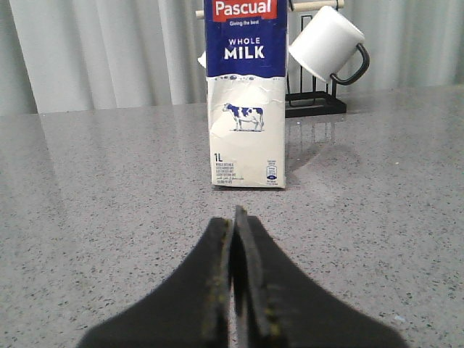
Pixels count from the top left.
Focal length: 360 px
**For the fingers to point straight at the milk carton at (245, 30), how much horizontal and vertical travel is needed? I need it in inches.**
right: 0.6, then up: 2.7

**gripper pushed 6.7 in where it points... still short of the milk carton at (245, 30)?**
yes

